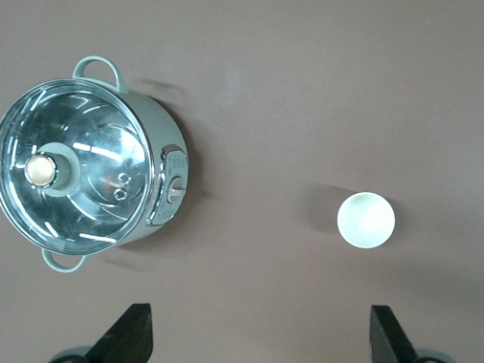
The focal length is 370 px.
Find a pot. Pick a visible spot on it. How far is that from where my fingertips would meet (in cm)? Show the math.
Where the fingertips would meet: at (260, 325), depth ≈ 16.4 cm
Pot: at (88, 158), depth ≈ 55.1 cm
Forward = object depth - fingertip depth = 55.1 - 16.4 = 38.7 cm
Right of the fingertips ≈ -28.2 cm
Down from the fingertips ≈ -10.3 cm
Distance = sqrt(forward^2 + right^2 + down^2) = sqrt(38.7^2 + (-28.2)^2 + (-10.3)^2) = 49.0 cm
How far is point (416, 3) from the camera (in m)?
0.551
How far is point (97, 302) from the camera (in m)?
0.664
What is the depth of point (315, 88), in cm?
58.1
